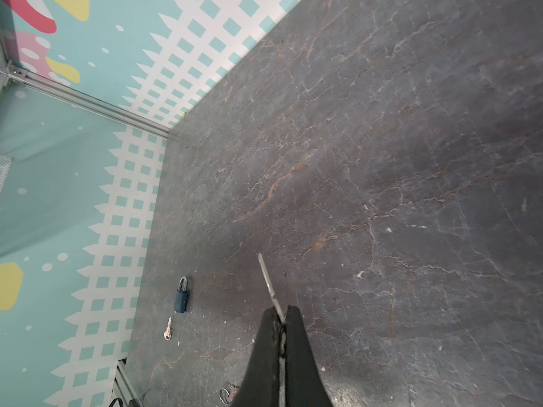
(1) Quick one: depth of the small loose key at [167, 332]?
A: 498 mm B: 72 mm C: 261 mm D: 137 mm
Solution: A
(2) Is it the fence-print wall at [120, 211] or the dark stone-patterned floor at [420, 176] that's closer to the camera?
A: the dark stone-patterned floor B: the fence-print wall
Solution: A
(3) How much further from the lens than pixel [504, 314] is the dark padlock at [181, 295]?
A: 480 mm B: 329 mm C: 1026 mm D: 702 mm
Solution: B
(4) Is pixel [214, 157] located more distant from the camera compared to pixel [217, 232]?
A: No B: Yes
Solution: B
(5) So which is further, pixel [541, 60] or pixel [162, 44]?
A: pixel [541, 60] B: pixel [162, 44]
Solution: B
(6) Depth-wise, which is further back, pixel [199, 298] or pixel [39, 350]?
A: pixel [199, 298] B: pixel [39, 350]
Solution: B
